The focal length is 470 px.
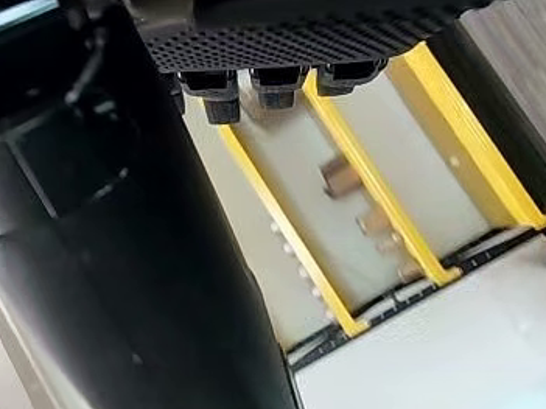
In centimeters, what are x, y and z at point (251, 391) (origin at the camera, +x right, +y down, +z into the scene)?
(-0.4, 3.3, 8.0)

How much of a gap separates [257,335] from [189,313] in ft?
0.053

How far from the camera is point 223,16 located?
67 millimetres

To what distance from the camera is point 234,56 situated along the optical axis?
0.091 meters

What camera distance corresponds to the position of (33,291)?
0.209 ft

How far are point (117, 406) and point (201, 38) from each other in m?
0.062

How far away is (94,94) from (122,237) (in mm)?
19

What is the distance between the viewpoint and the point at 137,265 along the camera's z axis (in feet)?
0.211

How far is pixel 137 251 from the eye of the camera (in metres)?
0.064

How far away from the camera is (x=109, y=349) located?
69 millimetres

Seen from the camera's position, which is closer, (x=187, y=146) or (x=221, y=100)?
(x=187, y=146)

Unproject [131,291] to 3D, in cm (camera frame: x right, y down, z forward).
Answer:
(-2.0, 1.2, 6.5)

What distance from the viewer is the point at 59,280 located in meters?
0.063

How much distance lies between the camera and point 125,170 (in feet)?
0.198

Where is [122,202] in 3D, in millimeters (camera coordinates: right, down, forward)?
(-20, 0, 61)

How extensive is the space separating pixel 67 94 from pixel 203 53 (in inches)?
1.36

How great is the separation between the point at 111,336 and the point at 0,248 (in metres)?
0.020

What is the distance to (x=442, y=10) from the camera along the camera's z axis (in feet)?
0.242

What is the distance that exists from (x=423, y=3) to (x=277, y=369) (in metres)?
0.065
